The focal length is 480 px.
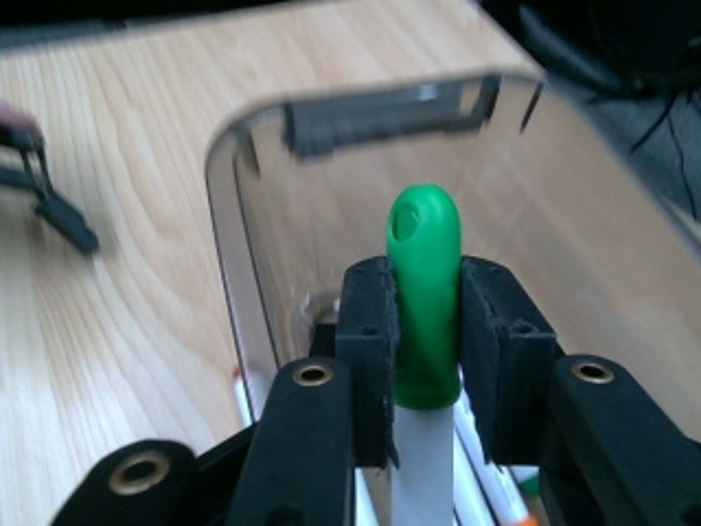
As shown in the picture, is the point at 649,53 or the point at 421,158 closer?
the point at 421,158

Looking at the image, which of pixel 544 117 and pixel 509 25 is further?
pixel 509 25

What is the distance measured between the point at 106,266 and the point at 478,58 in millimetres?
351

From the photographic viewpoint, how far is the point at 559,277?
250 mm

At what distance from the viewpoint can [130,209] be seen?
0.318m

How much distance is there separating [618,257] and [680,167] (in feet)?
4.640

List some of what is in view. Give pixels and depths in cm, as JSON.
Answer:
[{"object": "green-capped marker", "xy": [423, 301], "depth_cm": 9.4}]

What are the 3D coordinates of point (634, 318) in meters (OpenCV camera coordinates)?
(0.134, 0.026, 0.215)

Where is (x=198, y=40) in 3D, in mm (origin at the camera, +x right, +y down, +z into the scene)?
(-129, -190, 415)

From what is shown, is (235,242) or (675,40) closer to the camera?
(235,242)

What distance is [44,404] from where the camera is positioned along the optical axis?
0.250 metres

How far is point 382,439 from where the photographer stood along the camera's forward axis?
7.5 centimetres

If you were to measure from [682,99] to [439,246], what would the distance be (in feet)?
5.984

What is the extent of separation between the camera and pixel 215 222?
16.0 cm

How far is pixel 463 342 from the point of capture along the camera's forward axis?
94mm

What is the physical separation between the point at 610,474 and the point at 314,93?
0.378 m

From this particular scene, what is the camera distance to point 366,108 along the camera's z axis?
0.656ft

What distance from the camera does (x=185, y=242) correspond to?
30.6 cm
